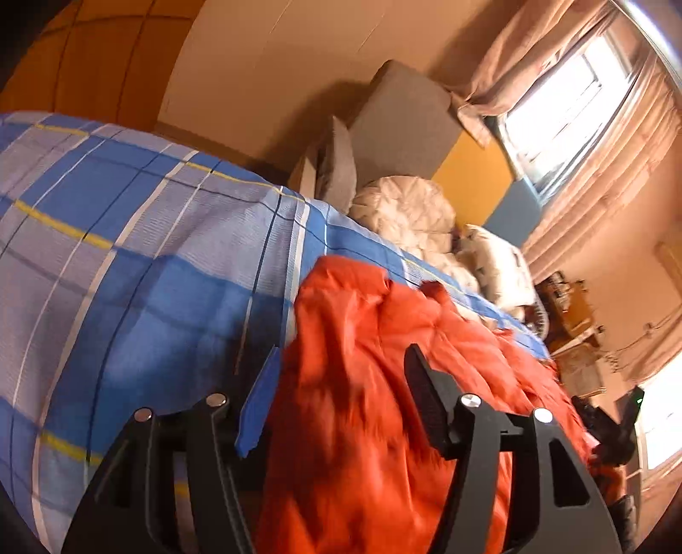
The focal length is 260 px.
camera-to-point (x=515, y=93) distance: 66.3 cm
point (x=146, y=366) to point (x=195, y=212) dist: 14.2 cm
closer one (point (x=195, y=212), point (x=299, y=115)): point (x=195, y=212)
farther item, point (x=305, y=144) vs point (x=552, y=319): point (x=552, y=319)
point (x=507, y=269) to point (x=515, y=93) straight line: 73.5 cm
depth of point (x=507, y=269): 82.0 cm
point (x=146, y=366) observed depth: 11.6 cm
